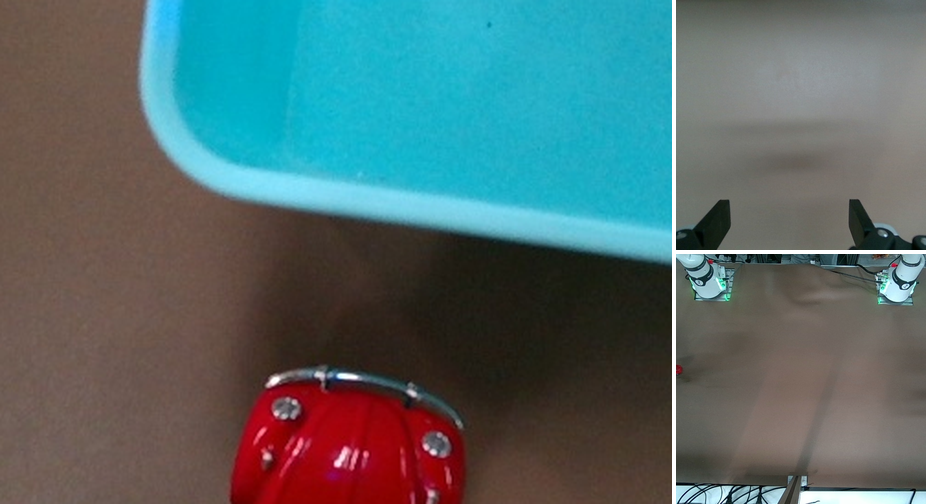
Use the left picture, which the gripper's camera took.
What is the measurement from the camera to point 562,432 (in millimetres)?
194

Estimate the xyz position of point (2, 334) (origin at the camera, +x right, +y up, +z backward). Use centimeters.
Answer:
(-8.7, -2.2, -19.0)

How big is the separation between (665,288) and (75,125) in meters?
0.166

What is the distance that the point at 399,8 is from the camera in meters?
0.190

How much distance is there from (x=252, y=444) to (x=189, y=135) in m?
0.070

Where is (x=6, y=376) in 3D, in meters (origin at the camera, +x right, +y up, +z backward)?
(-0.087, -0.033, -0.190)

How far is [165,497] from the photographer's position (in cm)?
19.2

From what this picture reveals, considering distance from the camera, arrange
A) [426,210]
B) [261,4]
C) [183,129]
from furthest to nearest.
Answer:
[261,4], [426,210], [183,129]

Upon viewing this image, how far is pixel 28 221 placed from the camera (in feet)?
0.623

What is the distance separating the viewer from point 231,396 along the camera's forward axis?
0.192m

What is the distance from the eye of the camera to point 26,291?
7.48 inches

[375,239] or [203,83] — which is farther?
[375,239]

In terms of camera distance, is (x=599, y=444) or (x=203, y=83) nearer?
(x=203, y=83)

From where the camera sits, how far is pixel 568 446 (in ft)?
0.637

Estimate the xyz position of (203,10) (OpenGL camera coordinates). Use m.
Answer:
(-0.018, 0.033, -0.100)

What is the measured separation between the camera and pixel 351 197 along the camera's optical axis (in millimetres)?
112

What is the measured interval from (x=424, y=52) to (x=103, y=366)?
0.119 m

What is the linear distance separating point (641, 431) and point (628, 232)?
0.330 ft

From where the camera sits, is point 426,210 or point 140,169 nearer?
point 426,210

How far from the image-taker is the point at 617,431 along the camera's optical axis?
0.638ft

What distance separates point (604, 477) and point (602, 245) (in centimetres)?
10.6

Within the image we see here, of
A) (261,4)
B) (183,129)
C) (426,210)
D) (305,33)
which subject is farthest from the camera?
(305,33)

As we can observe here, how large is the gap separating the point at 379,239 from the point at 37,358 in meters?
0.096
